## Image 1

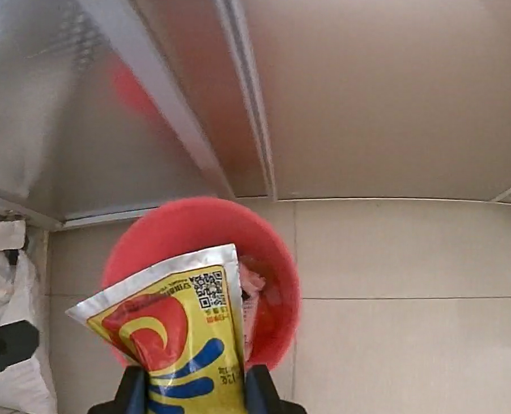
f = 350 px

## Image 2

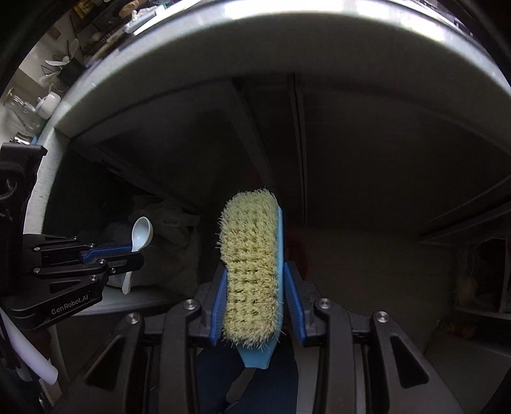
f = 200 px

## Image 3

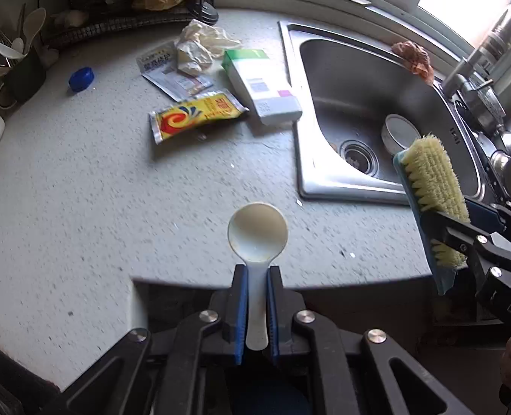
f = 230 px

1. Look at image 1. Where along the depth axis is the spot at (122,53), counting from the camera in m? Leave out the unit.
0.177
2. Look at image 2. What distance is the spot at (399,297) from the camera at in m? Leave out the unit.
0.581
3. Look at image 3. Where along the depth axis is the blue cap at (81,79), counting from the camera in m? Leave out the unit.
0.231
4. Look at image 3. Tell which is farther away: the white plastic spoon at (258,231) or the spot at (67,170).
spot at (67,170)
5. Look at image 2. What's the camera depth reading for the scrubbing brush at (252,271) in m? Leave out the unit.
0.102
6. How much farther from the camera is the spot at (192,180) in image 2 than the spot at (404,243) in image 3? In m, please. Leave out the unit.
0.138
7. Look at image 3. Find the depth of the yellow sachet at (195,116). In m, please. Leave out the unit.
0.219
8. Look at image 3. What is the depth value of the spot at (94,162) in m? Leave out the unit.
0.205
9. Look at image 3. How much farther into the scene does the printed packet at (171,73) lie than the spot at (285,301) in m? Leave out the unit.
0.173
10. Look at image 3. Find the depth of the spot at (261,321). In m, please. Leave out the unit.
0.110
